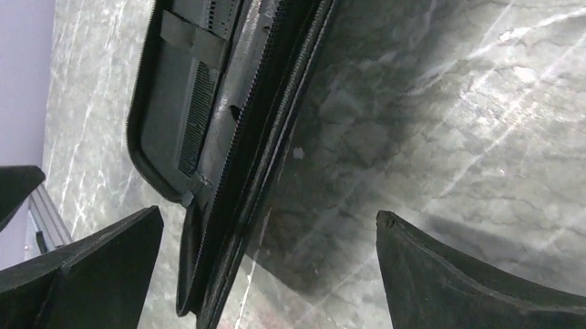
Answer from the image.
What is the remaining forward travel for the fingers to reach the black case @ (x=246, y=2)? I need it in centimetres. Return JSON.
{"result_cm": 13.3}
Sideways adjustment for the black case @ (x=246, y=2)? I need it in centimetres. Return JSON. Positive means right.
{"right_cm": -1.5}
